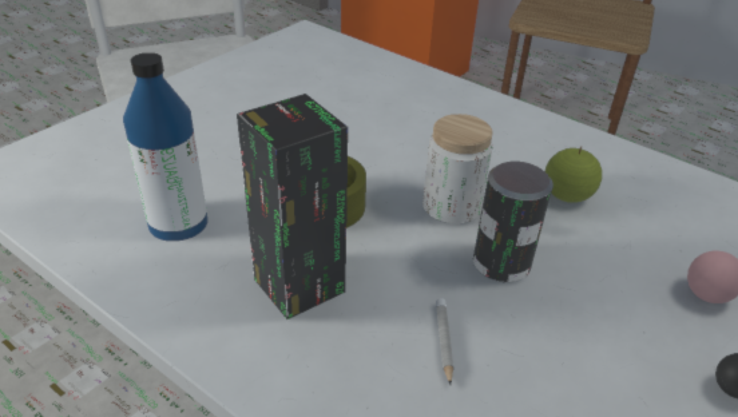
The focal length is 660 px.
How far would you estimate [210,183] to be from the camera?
2.790 ft

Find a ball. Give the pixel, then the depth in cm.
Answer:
(717, 277), 67.6 cm

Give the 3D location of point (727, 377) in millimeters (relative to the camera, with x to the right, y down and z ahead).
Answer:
(330, 155, 595)

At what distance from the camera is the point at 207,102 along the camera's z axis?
3.328ft

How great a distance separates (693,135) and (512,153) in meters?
1.911

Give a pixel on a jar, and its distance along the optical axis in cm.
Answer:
(457,169), 74.6 cm

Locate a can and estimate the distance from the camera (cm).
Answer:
(511, 221), 66.8 cm

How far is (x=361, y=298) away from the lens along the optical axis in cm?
69.8

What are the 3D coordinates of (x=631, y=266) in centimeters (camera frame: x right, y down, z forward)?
(30.3, 6.7, 75.3)

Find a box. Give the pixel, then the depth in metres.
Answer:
(296, 201), 0.588 metres

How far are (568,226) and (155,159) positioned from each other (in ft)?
1.596

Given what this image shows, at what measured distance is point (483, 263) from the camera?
72.0 centimetres

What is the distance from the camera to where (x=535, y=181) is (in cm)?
66.8

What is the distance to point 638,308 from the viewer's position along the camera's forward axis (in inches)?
27.58

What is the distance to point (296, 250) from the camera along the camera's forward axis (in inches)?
24.50

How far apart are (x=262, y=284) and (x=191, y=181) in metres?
0.141

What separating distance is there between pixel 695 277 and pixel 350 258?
14.64 inches

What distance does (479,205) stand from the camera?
2.608 feet
